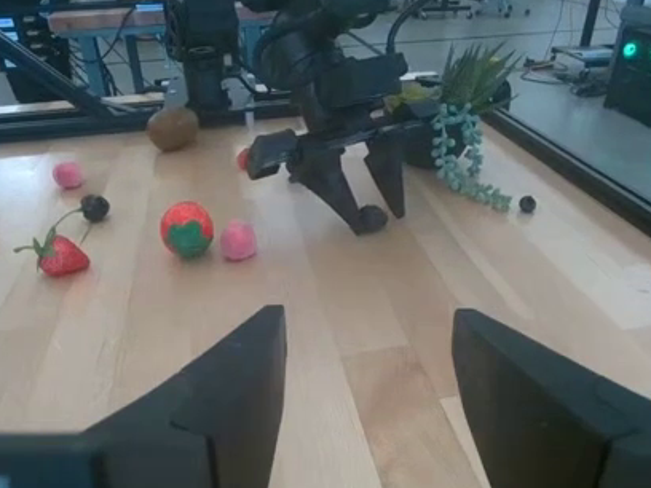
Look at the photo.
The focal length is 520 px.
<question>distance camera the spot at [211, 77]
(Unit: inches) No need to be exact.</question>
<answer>~27 inches</answer>
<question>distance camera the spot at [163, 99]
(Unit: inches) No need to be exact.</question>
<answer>~29 inches</answer>
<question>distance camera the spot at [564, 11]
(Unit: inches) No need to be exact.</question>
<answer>~152 inches</answer>
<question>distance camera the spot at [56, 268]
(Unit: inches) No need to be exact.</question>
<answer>~15 inches</answer>
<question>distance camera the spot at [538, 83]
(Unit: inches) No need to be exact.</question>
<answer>~140 inches</answer>
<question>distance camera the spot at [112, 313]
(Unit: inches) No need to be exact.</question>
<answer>~14 inches</answer>
